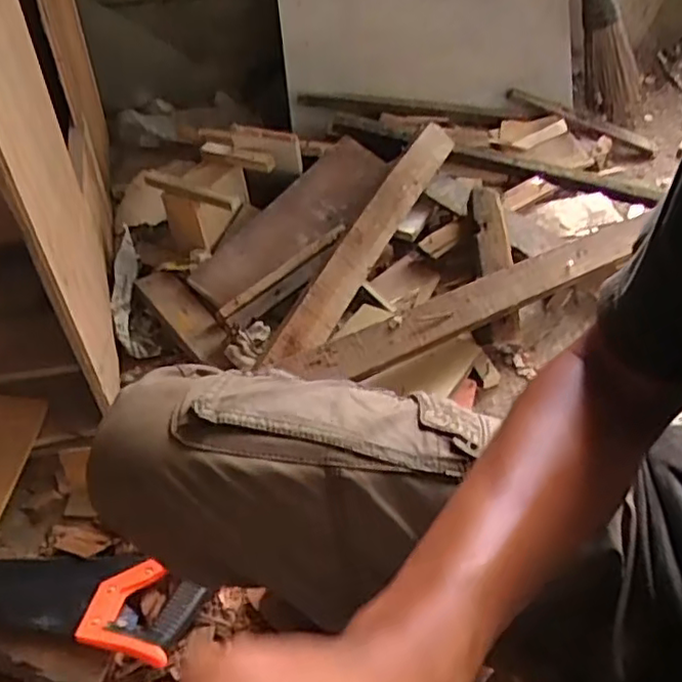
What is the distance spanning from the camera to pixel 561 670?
18.33 inches

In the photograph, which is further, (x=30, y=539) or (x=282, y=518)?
(x=30, y=539)

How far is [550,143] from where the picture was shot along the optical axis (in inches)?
51.29

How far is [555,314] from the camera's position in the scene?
1.067 metres

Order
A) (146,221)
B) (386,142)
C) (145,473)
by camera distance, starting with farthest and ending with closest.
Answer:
(386,142) > (146,221) > (145,473)

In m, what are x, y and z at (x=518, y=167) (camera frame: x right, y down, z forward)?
(0.338, -0.330, 1.242)

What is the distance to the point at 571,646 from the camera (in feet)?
1.523

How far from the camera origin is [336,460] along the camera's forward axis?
0.409m

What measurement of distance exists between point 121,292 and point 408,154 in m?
0.535

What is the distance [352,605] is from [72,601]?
1.387 feet

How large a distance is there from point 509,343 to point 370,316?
0.218 metres

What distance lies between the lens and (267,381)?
45.8cm

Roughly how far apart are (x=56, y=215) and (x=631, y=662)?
733mm

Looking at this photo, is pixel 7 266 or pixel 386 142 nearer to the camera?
pixel 7 266

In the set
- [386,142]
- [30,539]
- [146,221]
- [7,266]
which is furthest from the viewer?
[386,142]

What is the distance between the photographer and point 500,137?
1.291m

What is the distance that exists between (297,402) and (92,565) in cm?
44.1

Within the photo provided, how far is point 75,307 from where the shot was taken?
72.2cm

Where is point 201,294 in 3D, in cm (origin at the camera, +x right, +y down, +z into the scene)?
(-21.5, -7.2, 100.4)

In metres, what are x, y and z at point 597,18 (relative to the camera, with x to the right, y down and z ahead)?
(0.546, -0.685, 1.388)

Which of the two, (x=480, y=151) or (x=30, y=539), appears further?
(x=480, y=151)

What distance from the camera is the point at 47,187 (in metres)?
0.749

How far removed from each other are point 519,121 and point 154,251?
30.71 inches
